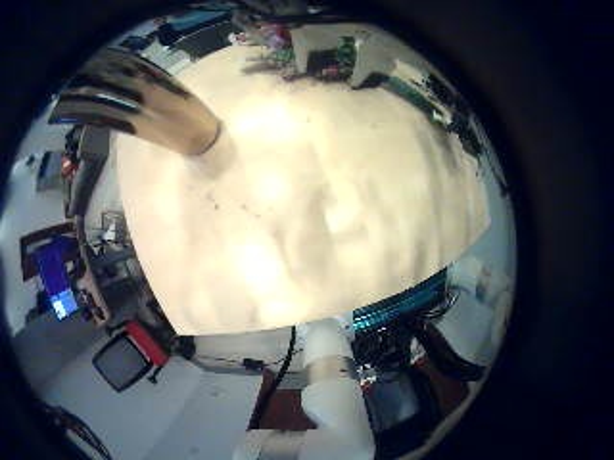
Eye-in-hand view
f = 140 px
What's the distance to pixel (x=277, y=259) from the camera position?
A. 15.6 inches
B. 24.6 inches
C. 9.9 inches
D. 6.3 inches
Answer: C
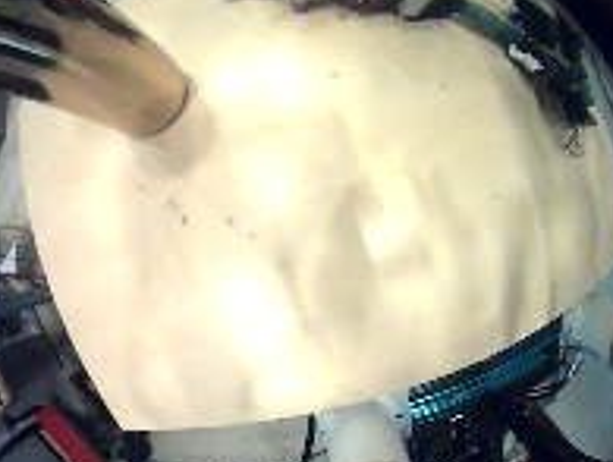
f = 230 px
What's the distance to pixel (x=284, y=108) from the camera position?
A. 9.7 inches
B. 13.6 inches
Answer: A
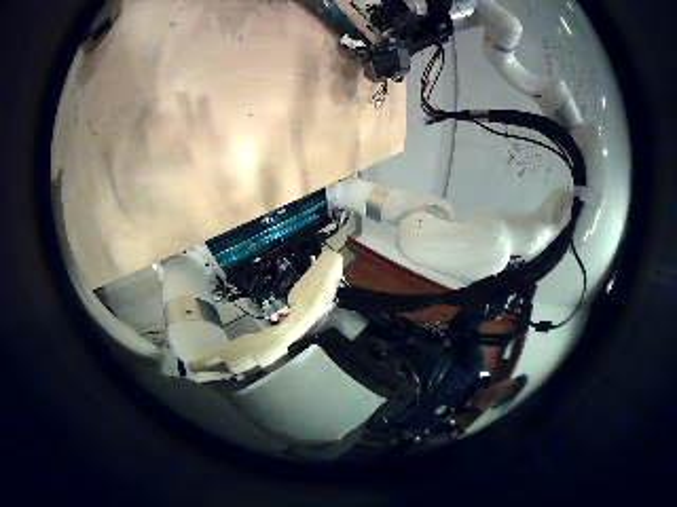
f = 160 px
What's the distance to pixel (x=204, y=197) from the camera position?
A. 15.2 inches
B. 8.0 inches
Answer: B
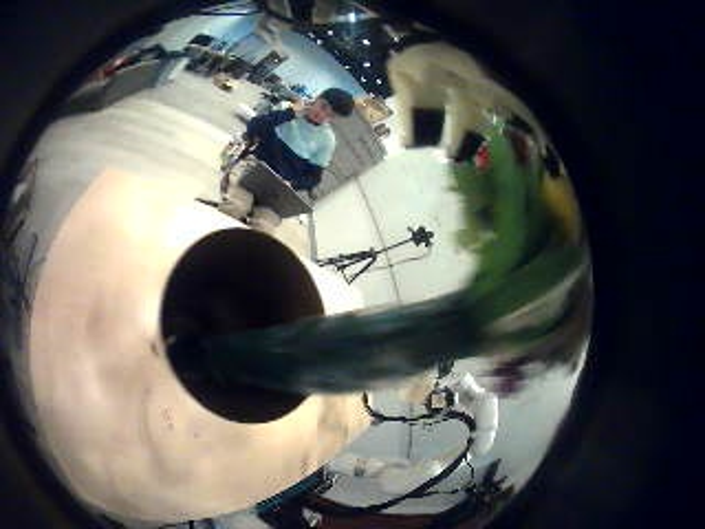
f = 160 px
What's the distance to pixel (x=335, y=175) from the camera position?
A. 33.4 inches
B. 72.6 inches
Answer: B
